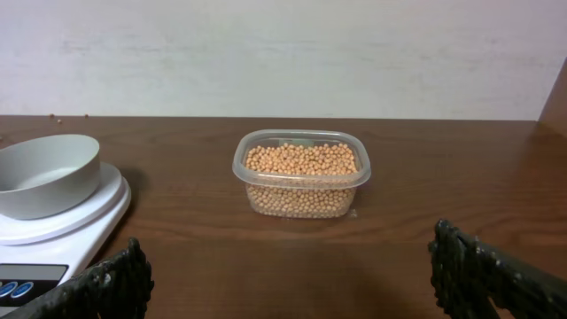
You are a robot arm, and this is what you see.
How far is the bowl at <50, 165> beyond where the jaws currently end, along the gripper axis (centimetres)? approx. 24.8 centimetres
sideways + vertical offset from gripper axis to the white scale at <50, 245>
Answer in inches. 9.2 inches left and 5.0 inches down
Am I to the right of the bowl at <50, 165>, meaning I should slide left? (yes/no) yes
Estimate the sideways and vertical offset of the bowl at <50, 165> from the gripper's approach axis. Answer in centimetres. 29.2 centimetres left and 8.6 centimetres down
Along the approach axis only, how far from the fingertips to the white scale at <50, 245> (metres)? approx. 0.151 metres
